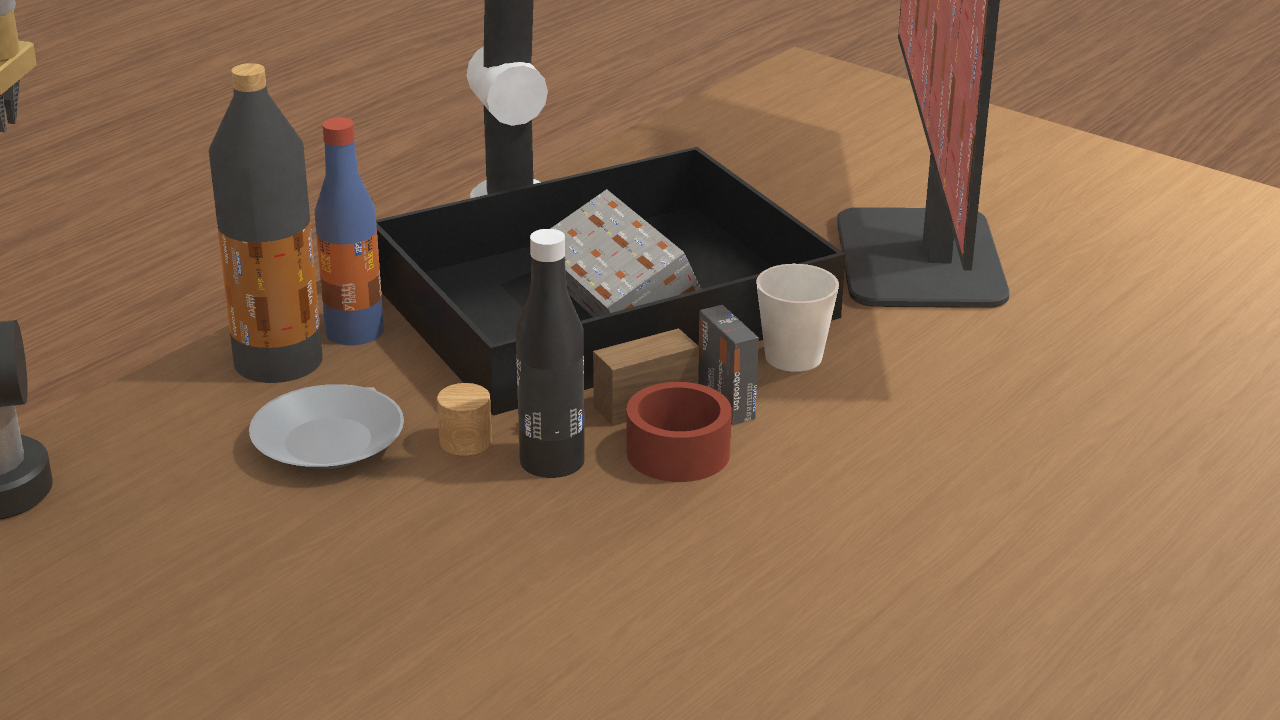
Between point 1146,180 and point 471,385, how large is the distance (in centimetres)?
94.4

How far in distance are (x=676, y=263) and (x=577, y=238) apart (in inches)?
5.20

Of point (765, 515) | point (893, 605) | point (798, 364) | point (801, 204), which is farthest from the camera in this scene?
point (801, 204)

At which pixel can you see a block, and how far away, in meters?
[641,370], 1.838 meters

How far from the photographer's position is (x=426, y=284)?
1945 millimetres

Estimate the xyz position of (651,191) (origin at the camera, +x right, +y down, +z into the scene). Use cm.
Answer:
(1.3, -19.1, 221.2)

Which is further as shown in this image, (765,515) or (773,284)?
(773,284)

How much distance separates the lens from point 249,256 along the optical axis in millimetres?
1847

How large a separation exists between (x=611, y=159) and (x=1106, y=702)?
1.07m

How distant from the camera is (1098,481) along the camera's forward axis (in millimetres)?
1777

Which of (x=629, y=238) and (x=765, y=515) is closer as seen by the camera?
(x=765, y=515)

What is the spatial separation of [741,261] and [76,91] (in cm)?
263.6

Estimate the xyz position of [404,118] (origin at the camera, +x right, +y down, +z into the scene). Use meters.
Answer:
(-0.509, -0.522, 4.220)

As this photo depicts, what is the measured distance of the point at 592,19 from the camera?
15.542 ft

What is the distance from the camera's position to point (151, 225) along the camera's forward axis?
3774 mm

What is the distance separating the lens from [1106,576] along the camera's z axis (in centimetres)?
165.4

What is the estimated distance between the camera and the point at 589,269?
6.505 feet

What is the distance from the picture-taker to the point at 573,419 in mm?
1755
